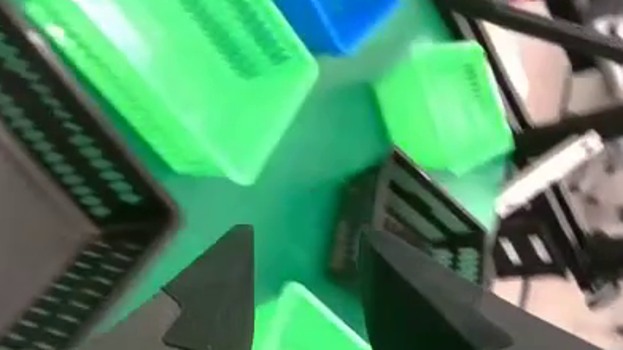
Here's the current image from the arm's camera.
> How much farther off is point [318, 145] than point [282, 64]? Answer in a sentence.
The additional distance from the camera to point [318, 145], beyond point [282, 64], is 3.1 in.
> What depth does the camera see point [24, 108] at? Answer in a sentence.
The estimated depth of point [24, 108] from the camera is 8.5 in.
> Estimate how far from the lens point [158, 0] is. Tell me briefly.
The camera's distance to point [158, 0] comes out to 12.2 in.
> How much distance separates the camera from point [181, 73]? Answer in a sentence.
Seen from the camera, point [181, 73] lies at a depth of 12.3 in.
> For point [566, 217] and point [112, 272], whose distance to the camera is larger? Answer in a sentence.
Of point [566, 217] and point [112, 272], the more distant from the viewpoint is point [566, 217].
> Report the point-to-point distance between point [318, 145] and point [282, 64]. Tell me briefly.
From point [318, 145] to point [282, 64] it is 3.7 in.
